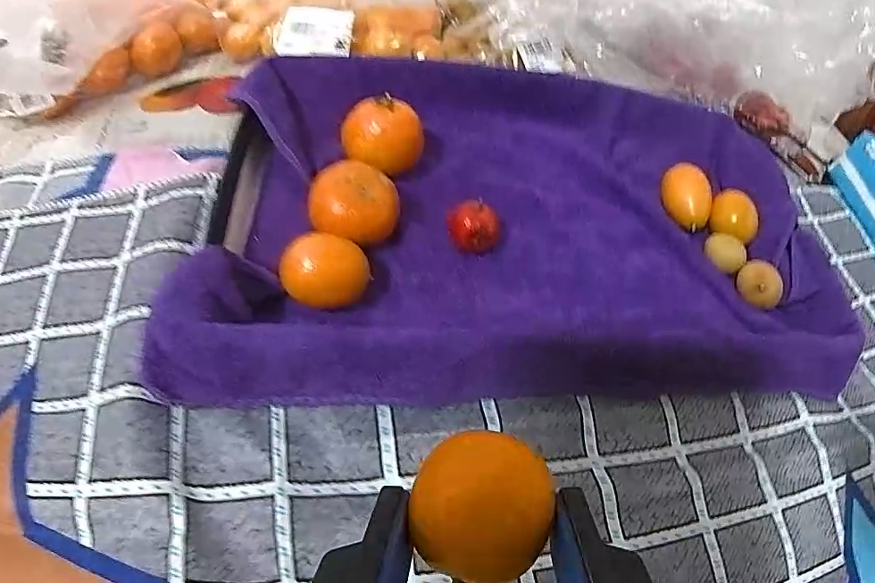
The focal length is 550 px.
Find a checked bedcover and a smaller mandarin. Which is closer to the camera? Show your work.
Checked bedcover: at (668, 457), depth ≈ 22.9 cm
Smaller mandarin: at (484, 506), depth ≈ 10.3 cm
Comparison: 10.3 < 22.9
Closer to the camera: smaller mandarin
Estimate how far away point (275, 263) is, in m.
0.23
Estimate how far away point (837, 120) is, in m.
0.56
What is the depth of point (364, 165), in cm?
23.5
